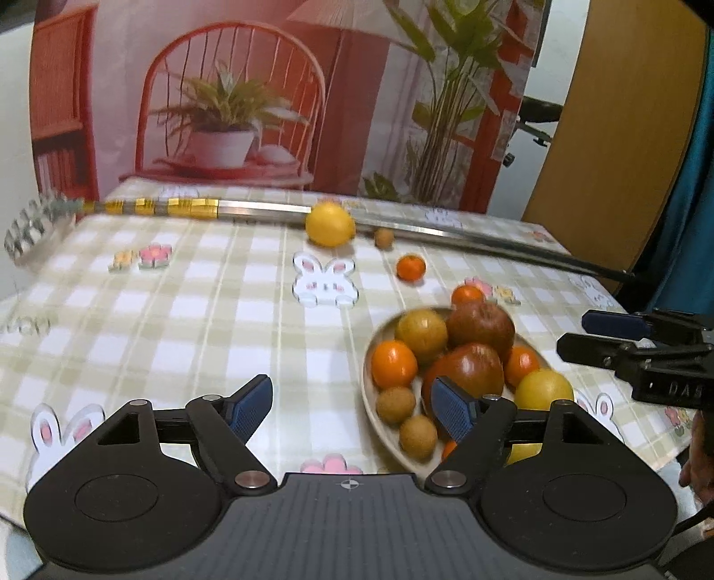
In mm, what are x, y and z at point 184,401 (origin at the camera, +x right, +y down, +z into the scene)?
(-121, 75, 214)

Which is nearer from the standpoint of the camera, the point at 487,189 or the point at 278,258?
the point at 278,258

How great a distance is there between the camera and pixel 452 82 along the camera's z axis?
0.625 meters

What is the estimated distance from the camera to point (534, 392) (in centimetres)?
22.5

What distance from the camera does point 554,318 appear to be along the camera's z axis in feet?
1.285

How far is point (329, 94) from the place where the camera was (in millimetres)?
610

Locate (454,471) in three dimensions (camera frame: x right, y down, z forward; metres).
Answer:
(0.022, 0.036, 0.061)

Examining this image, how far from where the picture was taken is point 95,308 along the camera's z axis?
0.842 ft

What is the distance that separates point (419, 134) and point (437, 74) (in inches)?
6.28

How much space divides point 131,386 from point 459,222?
560mm

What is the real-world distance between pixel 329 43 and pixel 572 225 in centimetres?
67.2

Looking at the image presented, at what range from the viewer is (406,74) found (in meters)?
0.602

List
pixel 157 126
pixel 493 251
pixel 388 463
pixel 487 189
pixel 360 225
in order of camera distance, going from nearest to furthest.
pixel 388 463 → pixel 360 225 → pixel 493 251 → pixel 157 126 → pixel 487 189

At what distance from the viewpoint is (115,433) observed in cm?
7.2

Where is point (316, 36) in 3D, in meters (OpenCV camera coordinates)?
(-0.068, -0.534, 0.514)

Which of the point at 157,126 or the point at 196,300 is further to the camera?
the point at 157,126

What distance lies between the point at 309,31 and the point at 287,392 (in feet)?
2.184

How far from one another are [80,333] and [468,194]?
2.890 feet

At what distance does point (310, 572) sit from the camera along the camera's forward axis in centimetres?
3.7

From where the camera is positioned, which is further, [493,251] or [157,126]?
[157,126]

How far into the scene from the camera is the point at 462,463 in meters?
0.064

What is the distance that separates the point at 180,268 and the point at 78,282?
0.129 metres

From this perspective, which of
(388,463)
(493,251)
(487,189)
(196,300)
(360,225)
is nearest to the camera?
(388,463)
